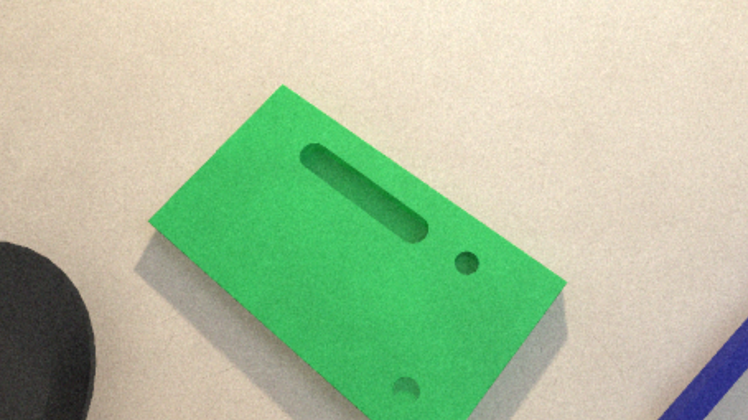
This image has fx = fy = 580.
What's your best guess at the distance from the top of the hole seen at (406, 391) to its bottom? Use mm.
approx. 3 mm

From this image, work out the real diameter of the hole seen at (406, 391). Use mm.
approx. 14 mm

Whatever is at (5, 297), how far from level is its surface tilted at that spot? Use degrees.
approx. 25°

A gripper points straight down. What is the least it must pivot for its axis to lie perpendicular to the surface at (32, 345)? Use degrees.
approx. 0°

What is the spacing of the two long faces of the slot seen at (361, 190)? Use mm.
approx. 18 mm

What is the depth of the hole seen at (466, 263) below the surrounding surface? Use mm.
approx. 9 mm

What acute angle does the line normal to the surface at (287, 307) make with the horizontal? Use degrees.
approx. 90°

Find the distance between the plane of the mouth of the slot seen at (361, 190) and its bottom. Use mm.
approx. 12 mm

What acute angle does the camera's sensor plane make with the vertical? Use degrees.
approx. 68°

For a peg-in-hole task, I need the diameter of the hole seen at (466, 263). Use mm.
approx. 14 mm

